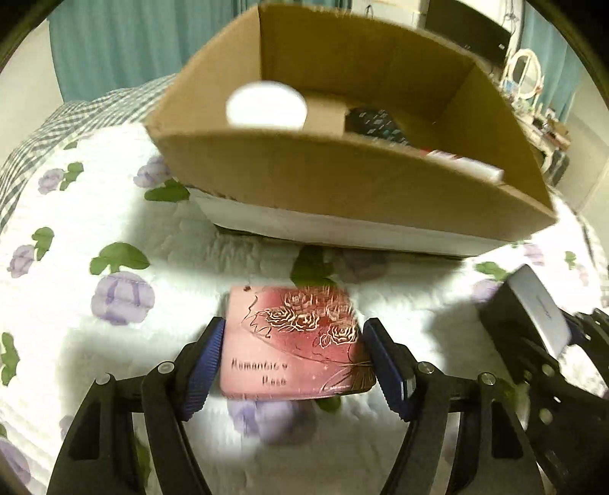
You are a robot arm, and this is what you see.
Of pixel <247, 79> and pixel <118, 332>, which lies nearer to the camera?
Answer:
pixel <118, 332>
Of the cardboard box @ <343, 174> and pixel <348, 89>, which lies nearer to the camera?
Answer:
the cardboard box @ <343, 174>
Of pixel <211, 78> and pixel <162, 341>, which lies nearer to the camera?
Answer:
pixel <211, 78>
What depth would a depth sensor at the camera report for pixel <220, 103>?
Answer:
110 millimeters
What is the distance between the camera and pixel <373, 439>?
Answer:
99 millimeters
What's the 3D distance pixel <247, 79> to the cardboard box @ <343, 174>?
Answer:
140 millimeters
